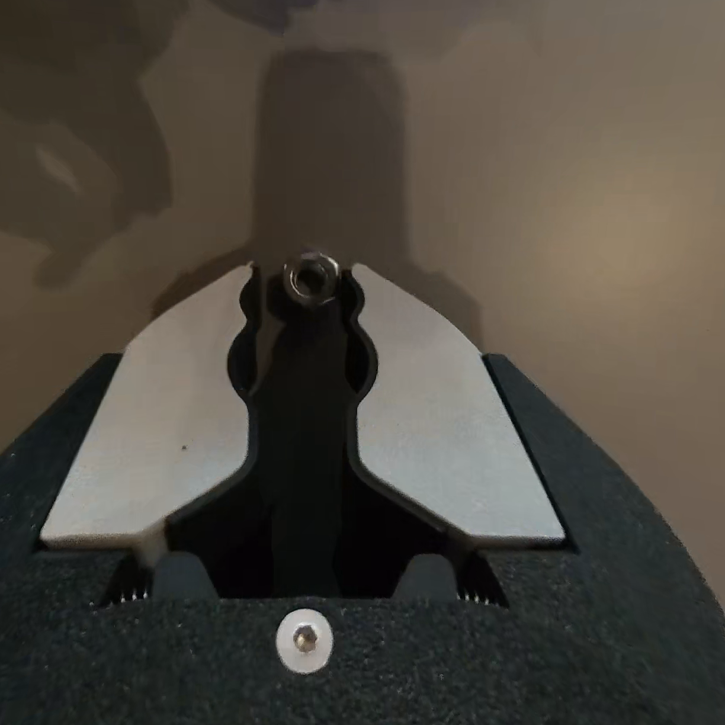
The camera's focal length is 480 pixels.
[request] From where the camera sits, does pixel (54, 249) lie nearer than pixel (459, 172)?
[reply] Yes
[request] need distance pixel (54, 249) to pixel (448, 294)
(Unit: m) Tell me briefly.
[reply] Close to 0.124 metres.
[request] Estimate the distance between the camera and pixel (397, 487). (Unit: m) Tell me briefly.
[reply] 0.071 metres, roughly.
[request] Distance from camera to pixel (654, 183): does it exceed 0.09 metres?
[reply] Yes
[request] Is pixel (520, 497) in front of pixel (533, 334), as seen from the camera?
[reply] Yes
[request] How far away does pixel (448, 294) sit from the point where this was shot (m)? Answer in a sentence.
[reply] I'd say 0.151 metres.
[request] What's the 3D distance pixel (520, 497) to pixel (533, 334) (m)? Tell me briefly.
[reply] Approximately 0.090 metres.
